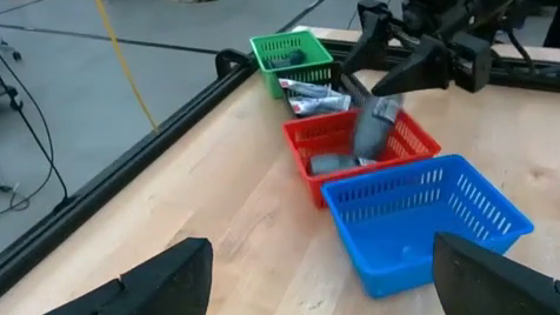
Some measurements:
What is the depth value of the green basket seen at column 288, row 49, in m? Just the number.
0.696

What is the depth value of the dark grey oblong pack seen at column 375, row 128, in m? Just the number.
0.436

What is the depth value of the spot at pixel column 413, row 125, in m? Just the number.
0.436

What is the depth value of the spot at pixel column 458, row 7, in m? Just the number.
0.388

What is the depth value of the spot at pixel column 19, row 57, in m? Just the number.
3.346

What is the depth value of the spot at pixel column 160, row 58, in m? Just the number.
2.969

